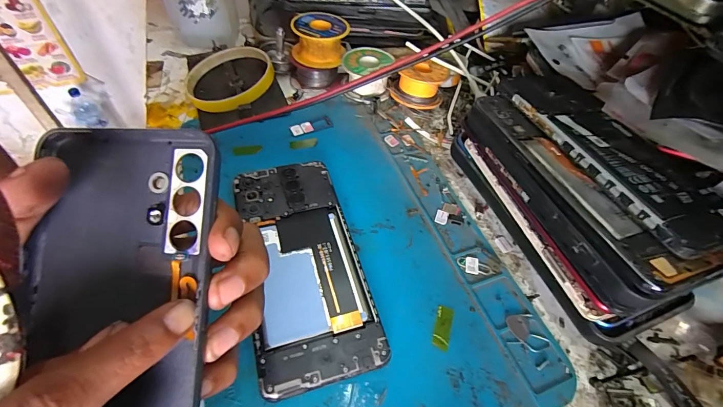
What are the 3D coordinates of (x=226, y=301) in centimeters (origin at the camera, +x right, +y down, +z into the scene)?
(-5.0, 3.6, 13.0)

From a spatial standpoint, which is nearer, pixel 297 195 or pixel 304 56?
pixel 297 195

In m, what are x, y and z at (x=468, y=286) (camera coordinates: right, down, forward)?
(0.071, 0.055, 0.234)

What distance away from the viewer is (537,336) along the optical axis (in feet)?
0.710

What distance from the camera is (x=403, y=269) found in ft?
0.784

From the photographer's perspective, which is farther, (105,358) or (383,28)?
(383,28)

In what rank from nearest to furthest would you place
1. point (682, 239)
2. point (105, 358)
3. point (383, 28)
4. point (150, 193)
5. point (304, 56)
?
point (105, 358) → point (150, 193) → point (682, 239) → point (304, 56) → point (383, 28)

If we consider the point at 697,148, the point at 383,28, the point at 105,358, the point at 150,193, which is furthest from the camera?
the point at 383,28

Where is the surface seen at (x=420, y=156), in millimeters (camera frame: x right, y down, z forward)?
(51, -41, 307)

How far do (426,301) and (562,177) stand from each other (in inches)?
4.32

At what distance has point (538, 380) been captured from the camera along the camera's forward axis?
0.201m

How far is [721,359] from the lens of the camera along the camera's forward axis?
0.211 meters

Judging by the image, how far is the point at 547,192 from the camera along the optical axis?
7.93 inches

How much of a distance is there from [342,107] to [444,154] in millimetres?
108

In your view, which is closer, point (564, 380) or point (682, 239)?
point (682, 239)

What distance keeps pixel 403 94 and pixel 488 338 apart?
0.231 m

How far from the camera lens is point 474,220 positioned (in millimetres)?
270

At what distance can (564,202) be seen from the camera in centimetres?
19.4

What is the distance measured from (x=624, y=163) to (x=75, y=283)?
0.909 feet

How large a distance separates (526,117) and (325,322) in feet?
0.604

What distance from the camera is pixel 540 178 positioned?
0.205 m

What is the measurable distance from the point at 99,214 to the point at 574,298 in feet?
0.781

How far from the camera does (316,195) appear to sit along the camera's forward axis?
26.3 cm
